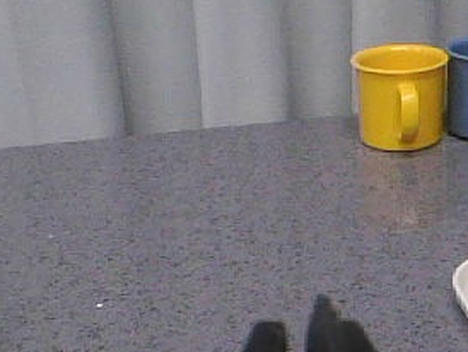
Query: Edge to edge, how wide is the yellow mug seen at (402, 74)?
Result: 6.6 cm
